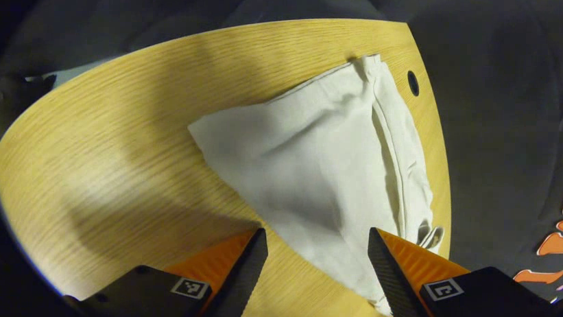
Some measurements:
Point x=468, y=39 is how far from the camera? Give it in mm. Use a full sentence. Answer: Measured from the camera, point x=468, y=39 is 275 mm away.
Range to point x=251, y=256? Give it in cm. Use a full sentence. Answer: Relative to the camera, point x=251, y=256 sits at a depth of 11.6 cm.
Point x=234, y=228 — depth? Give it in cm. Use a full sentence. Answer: From the viewpoint of this photo, point x=234, y=228 is 14.9 cm away.
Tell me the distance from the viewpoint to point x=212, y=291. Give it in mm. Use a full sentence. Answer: Point x=212, y=291 has a depth from the camera of 73 mm.
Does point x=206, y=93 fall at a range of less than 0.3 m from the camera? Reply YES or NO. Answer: YES.
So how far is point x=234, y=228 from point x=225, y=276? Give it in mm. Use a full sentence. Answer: The vector from point x=234, y=228 to point x=225, y=276 has a length of 62 mm.
